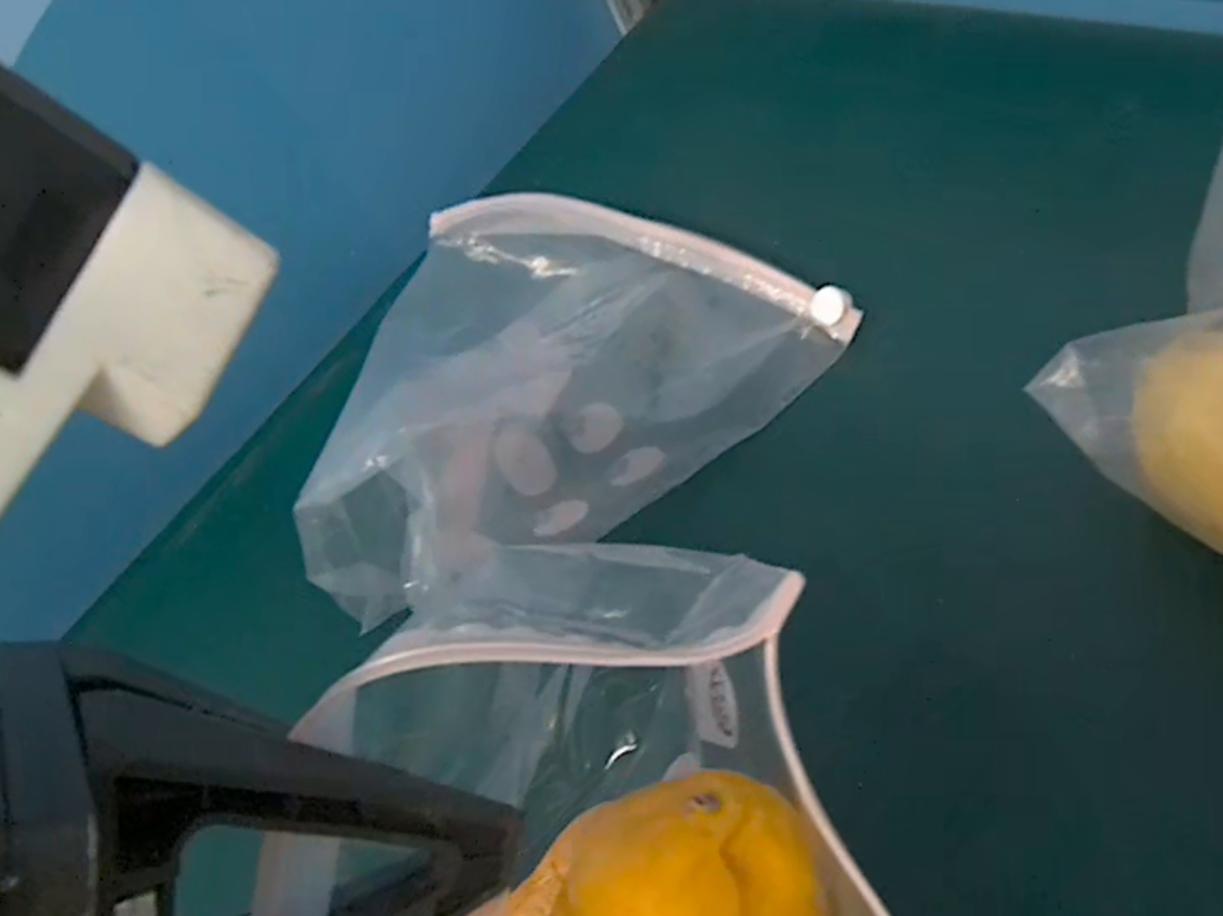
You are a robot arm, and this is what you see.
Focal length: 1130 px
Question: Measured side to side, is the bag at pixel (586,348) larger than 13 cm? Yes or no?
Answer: yes

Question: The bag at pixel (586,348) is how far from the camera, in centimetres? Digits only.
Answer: 49.8

